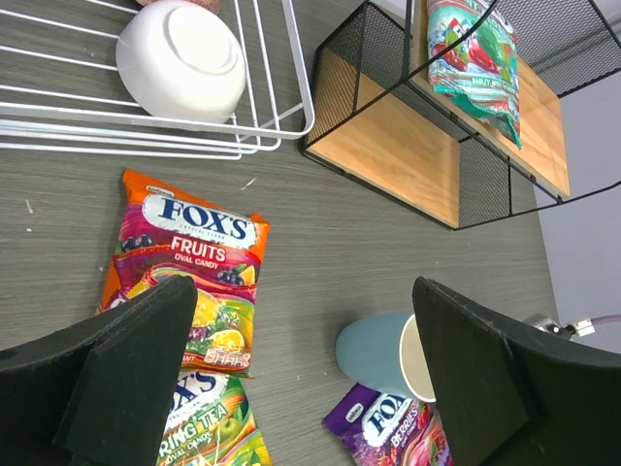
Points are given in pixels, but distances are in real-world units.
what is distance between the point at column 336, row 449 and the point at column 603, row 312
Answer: Around 622 mm.
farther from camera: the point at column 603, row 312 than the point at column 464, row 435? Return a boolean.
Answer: True
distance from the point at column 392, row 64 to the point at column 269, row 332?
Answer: 374 mm or so.
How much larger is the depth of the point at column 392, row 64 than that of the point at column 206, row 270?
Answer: The point at column 392, row 64 is farther by 193 mm.
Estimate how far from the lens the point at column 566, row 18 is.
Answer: I'd say 409 mm.
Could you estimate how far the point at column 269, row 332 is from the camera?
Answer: 371 mm from the camera.
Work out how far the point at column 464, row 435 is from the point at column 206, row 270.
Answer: About 241 mm apart.
